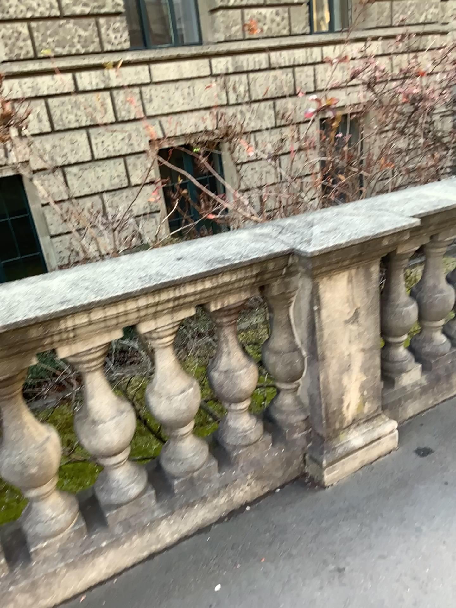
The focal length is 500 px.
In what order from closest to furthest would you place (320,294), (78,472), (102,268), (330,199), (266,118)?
(102,268) → (320,294) → (78,472) → (330,199) → (266,118)

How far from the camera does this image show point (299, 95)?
3061mm

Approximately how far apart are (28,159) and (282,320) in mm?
1204

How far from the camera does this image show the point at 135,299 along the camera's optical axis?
4.81ft

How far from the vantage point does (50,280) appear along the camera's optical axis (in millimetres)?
1520

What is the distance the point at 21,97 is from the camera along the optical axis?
6.27ft

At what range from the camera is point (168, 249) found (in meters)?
1.73

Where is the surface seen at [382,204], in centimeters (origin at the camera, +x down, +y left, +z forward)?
(-38, -63, 205)

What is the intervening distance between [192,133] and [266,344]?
1077 millimetres

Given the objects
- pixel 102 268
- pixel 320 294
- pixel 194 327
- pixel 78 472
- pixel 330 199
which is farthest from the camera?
pixel 194 327

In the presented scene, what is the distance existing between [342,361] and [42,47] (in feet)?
5.55

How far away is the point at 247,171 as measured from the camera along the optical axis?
2740 mm

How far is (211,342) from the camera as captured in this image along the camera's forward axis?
2541 mm

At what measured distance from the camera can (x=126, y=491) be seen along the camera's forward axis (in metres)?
1.76

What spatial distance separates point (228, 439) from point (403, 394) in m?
0.94

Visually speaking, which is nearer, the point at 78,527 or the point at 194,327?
the point at 78,527

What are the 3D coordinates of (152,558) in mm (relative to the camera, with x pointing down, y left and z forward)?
(955, 274, 1838)

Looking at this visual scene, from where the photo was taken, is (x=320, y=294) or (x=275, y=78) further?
(x=275, y=78)

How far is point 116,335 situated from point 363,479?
1.23 meters

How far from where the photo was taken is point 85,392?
164 centimetres

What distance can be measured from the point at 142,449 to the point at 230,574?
0.65 m

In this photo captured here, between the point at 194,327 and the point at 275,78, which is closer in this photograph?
the point at 194,327

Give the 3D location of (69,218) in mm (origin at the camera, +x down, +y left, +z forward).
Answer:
(-343, 688, 2186)
